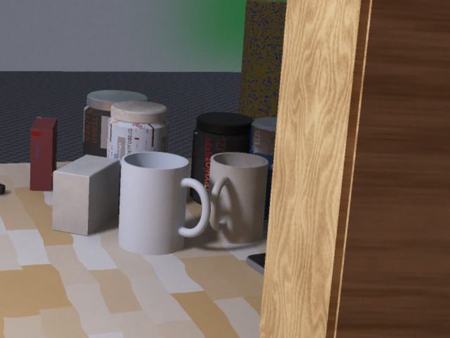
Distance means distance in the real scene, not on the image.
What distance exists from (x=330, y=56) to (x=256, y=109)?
328.6cm

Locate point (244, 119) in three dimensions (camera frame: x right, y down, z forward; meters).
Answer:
(0.026, -0.066, 1.224)

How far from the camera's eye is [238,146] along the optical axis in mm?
1195

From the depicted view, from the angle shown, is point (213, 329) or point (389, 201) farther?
point (213, 329)

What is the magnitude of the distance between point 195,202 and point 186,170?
20.1 centimetres

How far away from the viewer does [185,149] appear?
13.014 ft

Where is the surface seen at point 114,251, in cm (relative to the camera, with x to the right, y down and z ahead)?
(-12.4, 9.2, 104.5)

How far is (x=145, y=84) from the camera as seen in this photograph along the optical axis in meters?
5.342

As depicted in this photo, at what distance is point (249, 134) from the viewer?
121.2 cm

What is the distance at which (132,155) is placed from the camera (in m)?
1.070

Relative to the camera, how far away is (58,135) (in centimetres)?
405.5

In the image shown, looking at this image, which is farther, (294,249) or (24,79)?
(24,79)

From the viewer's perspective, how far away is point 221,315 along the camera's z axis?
2.947 feet

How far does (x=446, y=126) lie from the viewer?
49.3 centimetres

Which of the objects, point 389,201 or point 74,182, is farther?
point 74,182

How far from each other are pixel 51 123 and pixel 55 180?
0.193 meters

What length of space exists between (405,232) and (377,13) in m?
0.122
